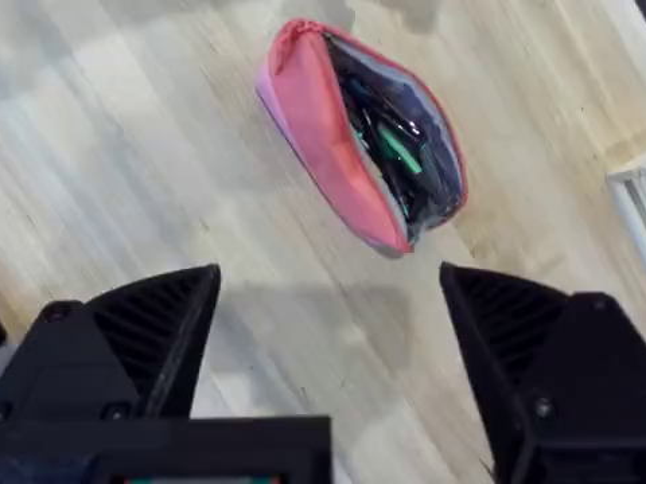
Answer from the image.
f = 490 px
the point at x=351, y=272 range from camera (m) = 0.489
camera range to the point at x=129, y=127 (m) = 0.460
3D dist the point at x=579, y=195 to the point at x=269, y=211 (m) = 0.330
the point at x=358, y=135 distance from the point at x=351, y=272 (m) = 0.134
3D dist the point at x=283, y=70 to the point at x=129, y=127 (m) = 0.157
the point at x=579, y=195 compared to the point at x=283, y=70, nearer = point at x=283, y=70
